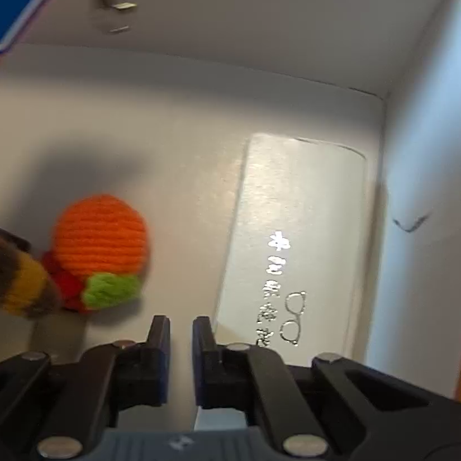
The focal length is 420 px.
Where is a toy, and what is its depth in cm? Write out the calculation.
Pixel: (95, 260)
Edge pixels: (79, 200), (114, 305)
Apparent span = sqrt((114 - 79)**2 + (305 - 200)**2) = 111 px
Actual span ~ 4.7 cm
Distance from the camera = focal length * actual span / apparent span = 420 * 4.7 / 111 = 17.8 cm
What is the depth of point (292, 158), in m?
0.178
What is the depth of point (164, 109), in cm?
21.8
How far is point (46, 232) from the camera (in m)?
0.209
